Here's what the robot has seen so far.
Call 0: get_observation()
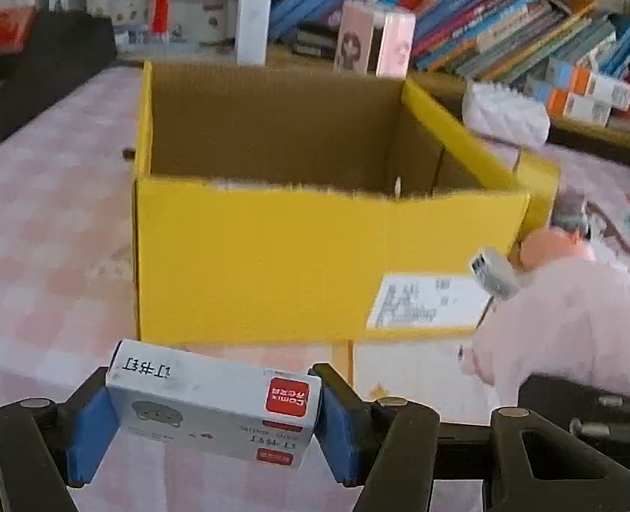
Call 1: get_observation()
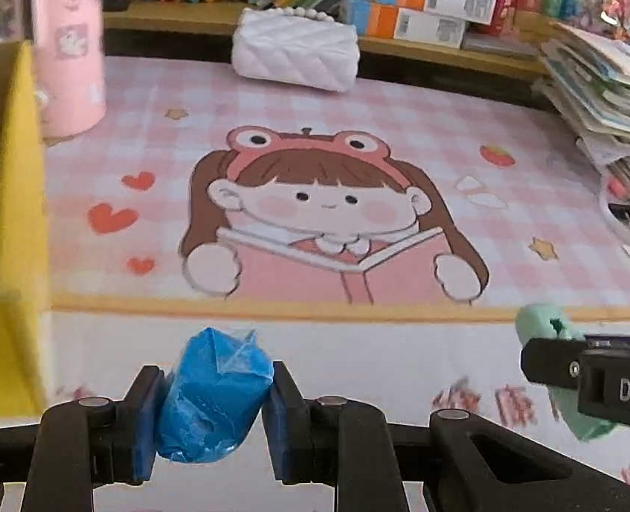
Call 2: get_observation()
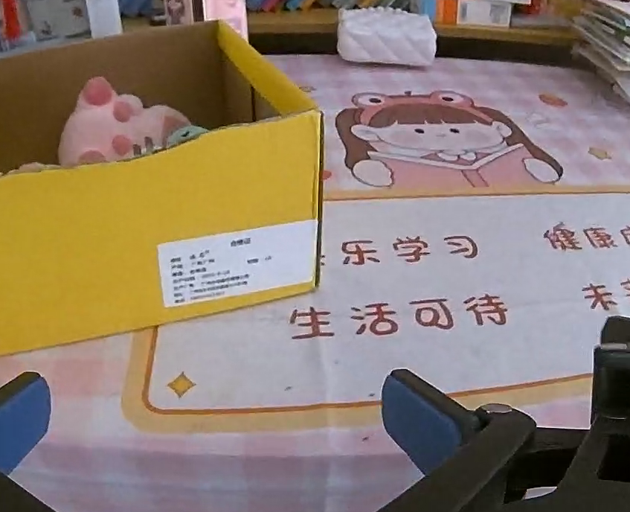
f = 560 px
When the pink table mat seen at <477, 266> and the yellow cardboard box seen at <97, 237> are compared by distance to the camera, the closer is the yellow cardboard box.
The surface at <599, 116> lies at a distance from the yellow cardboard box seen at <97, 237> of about 59.3 cm.
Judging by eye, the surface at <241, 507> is 26.3 cm from the camera.
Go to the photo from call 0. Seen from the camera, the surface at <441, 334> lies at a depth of 38.6 cm.
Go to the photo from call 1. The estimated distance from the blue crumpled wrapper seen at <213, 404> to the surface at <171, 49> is 56.1 cm.
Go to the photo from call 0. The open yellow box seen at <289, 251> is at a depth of 30.9 cm.
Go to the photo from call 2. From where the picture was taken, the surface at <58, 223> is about 24.8 cm away.
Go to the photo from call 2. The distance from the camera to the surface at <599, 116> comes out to 60.0 cm.
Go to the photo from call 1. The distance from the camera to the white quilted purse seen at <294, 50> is 51.1 cm.
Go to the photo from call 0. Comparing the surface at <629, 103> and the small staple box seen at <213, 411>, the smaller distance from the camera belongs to the small staple box seen at <213, 411>.
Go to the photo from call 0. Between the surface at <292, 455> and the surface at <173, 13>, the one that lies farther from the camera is the surface at <173, 13>.
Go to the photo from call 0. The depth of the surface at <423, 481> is 7.7 cm.
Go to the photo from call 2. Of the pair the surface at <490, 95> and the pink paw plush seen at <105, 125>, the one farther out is the surface at <490, 95>.
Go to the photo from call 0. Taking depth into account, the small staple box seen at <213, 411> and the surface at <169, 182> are 17.1 cm apart.
